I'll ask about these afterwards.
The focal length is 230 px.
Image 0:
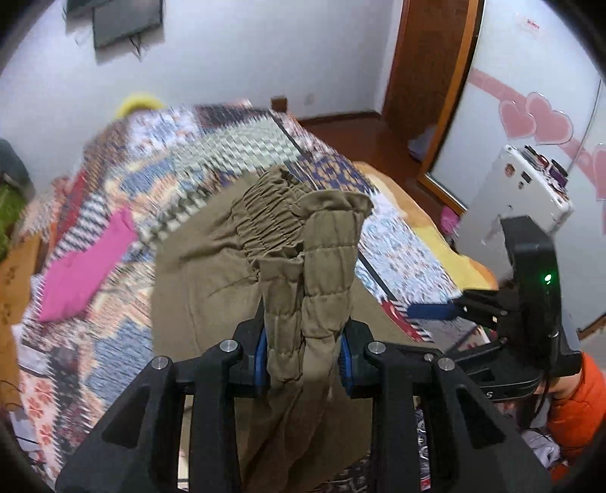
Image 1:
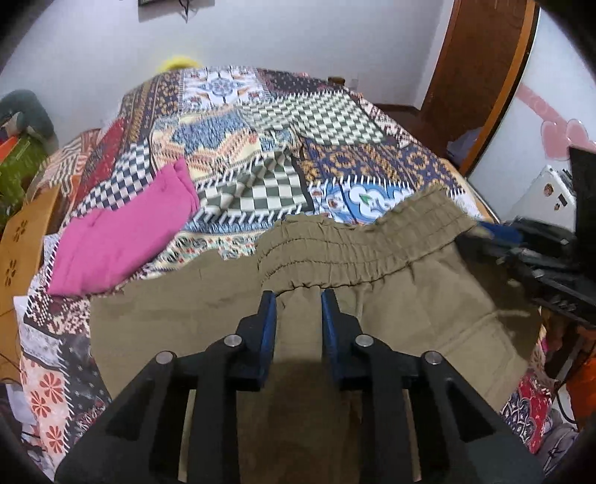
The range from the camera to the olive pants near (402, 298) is 0.139 m.
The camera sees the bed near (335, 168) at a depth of 0.295 m.
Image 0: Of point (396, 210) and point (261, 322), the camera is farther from point (396, 210).
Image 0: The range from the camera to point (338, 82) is 1.642 m.
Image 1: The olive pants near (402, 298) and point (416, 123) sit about 2.240 m from each other.
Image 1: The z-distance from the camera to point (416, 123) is 1.764 m.
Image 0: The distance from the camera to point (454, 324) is 0.235 m.
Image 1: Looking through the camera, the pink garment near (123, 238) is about 0.231 m away.
